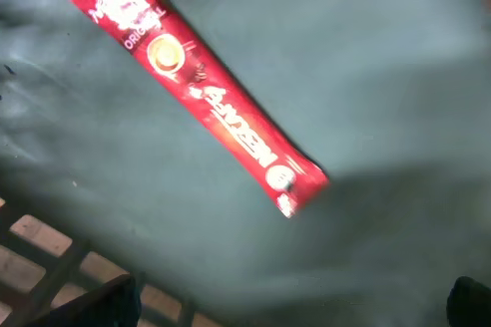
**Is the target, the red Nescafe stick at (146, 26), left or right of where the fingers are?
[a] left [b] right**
[a]

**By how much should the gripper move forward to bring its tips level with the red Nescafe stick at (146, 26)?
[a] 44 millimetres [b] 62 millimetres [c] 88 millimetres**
[c]

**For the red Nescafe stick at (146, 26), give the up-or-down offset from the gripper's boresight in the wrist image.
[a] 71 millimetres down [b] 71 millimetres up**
[b]

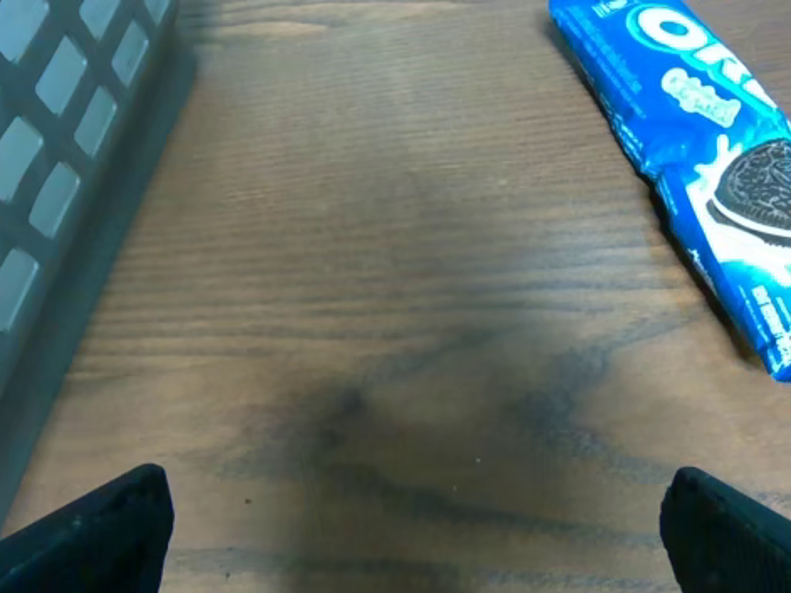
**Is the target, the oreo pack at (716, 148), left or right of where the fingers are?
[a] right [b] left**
[a]

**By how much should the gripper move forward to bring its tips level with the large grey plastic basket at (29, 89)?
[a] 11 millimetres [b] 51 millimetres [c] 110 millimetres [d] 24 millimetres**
[c]

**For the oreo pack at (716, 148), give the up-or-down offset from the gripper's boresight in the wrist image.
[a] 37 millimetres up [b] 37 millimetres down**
[a]

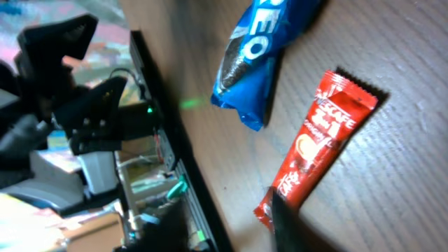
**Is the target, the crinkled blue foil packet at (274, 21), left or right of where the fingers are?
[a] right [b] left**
[a]

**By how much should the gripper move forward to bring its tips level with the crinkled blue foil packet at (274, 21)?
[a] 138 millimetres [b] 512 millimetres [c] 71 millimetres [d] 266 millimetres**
[c]

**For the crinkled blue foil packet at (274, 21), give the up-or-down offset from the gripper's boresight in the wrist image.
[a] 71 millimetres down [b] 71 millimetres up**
[b]

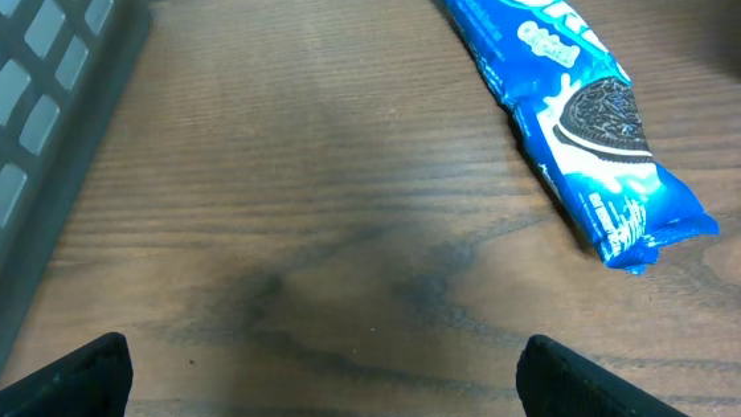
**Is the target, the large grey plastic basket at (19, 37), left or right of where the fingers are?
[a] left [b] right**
[a]

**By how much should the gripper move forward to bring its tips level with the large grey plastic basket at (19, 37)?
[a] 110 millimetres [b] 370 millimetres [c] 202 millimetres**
[a]

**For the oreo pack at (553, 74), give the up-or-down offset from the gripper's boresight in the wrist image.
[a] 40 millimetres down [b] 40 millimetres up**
[b]

